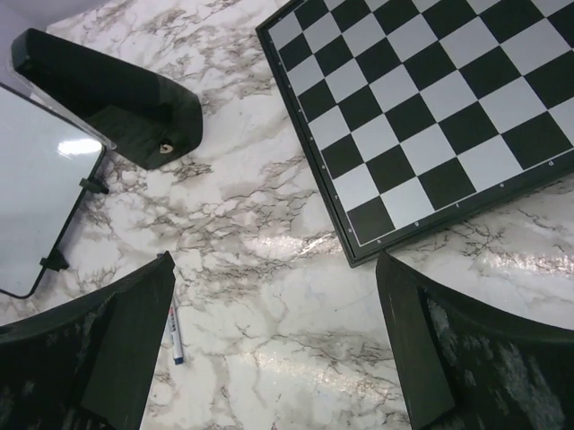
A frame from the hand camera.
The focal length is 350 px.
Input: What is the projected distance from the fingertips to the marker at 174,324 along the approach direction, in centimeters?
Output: Around 10.0 cm.
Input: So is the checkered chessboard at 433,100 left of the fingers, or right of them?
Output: Right.
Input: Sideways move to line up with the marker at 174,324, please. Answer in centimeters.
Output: Left: 13.7 cm.
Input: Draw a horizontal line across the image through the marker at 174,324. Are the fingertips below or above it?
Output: Above.
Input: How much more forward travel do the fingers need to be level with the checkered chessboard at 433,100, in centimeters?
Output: Around 19.8 cm.
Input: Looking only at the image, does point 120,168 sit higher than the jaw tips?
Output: Yes.
